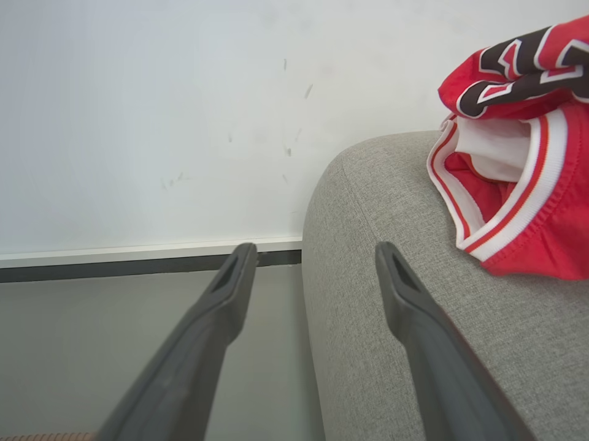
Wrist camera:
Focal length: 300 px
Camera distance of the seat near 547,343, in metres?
0.117 m.
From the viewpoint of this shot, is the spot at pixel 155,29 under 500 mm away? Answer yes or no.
Yes.
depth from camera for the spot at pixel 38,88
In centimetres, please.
42.2 cm.
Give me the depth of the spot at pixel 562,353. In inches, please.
4.4 in.
